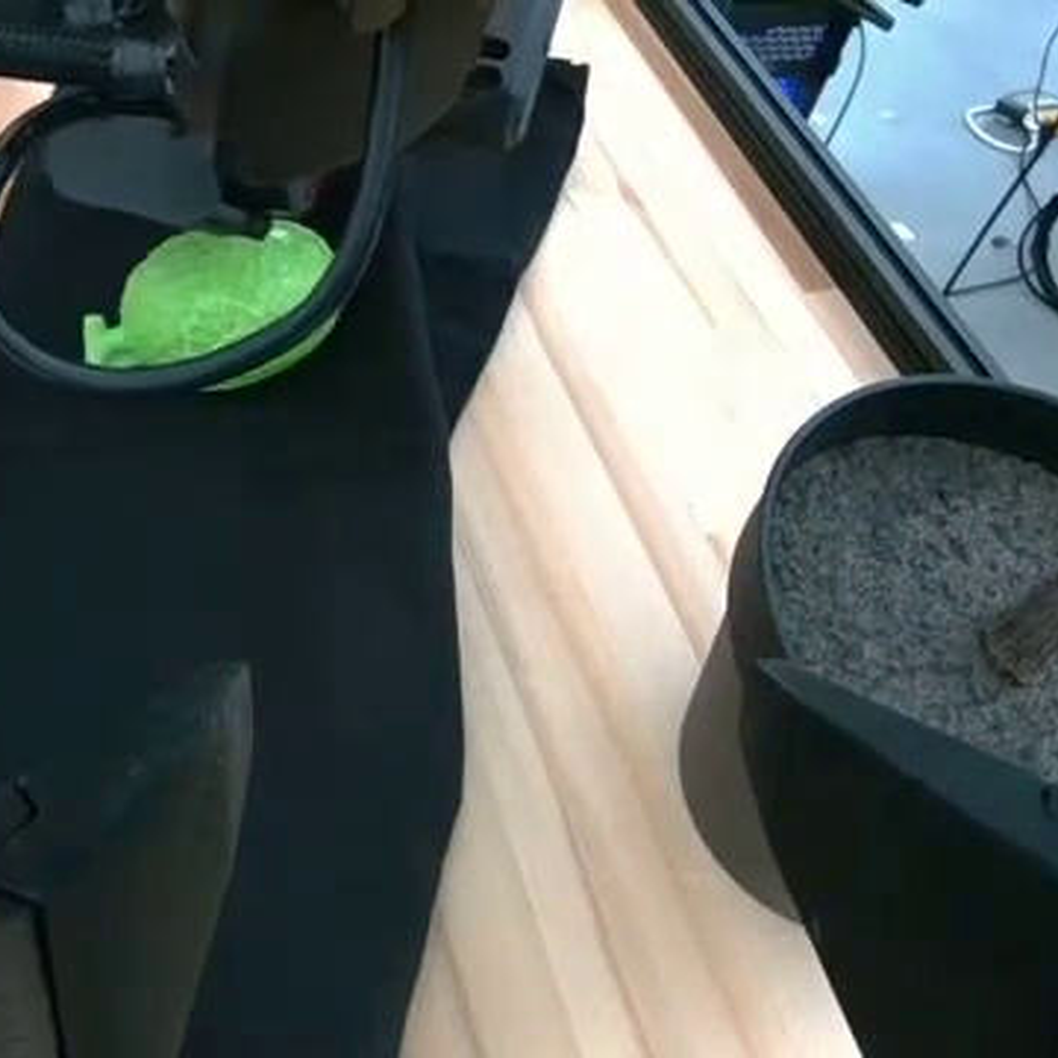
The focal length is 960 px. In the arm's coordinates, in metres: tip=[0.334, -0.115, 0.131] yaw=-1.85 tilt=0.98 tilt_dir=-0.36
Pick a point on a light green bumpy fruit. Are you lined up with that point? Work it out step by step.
Light green bumpy fruit: pixel (216, 283)
Spot straight below the gripper: (401, 958)
Gap right in the image ≈ -0.061 m
Gap up in the image ≈ 0.177 m
Image right, in the arm's axes = (cos(yaw), sin(yaw)) = (cos(-1.85), sin(-1.85)) = (-0.276, -0.961)
Image up, in the arm's axes = (-sin(yaw), cos(yaw)) = (0.961, -0.276)
Move = gap right · image right + gap up · image up = -0.061 · (-0.276, -0.961) + 0.177 · (0.961, -0.276) = (0.187, 0.010) m
Goal = tip + move = (0.334, -0.115) + (0.187, 0.010) = (0.521, -0.105) m
Length of the move = √(0.187² + 0.010²) = 0.187 m
Lined up (within 0.02 m)? 0.187 ≥ 0.02, so no
